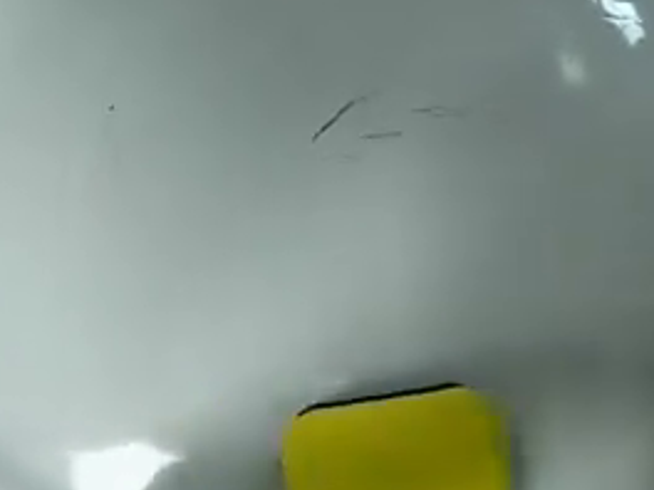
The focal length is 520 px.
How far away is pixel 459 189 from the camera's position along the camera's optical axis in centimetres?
14.2

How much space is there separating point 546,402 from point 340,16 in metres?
0.131

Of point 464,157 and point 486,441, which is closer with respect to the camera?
point 486,441

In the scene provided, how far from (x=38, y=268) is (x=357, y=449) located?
111mm

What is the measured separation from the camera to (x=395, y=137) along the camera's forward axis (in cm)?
14.6

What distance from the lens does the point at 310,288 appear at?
5.45 inches

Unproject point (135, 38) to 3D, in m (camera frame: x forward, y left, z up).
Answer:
(0.160, 0.064, 0.072)

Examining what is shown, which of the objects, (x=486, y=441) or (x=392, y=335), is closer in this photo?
(x=486, y=441)

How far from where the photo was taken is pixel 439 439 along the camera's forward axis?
105 mm

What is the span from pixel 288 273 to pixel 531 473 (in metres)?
0.086

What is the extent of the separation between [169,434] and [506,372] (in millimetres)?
94

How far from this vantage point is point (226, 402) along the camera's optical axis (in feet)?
0.437

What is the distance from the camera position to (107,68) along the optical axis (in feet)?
0.517

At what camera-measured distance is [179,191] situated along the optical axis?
14.6cm

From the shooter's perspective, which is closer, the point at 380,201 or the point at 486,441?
the point at 486,441

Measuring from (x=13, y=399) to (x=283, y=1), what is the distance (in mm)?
151

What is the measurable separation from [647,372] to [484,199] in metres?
0.070

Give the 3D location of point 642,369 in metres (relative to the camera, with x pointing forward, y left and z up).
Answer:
(0.129, -0.092, -0.033)

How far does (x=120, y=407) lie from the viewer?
5.29 inches

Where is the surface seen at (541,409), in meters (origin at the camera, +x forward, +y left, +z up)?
(0.128, -0.058, -0.043)

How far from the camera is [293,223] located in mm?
142
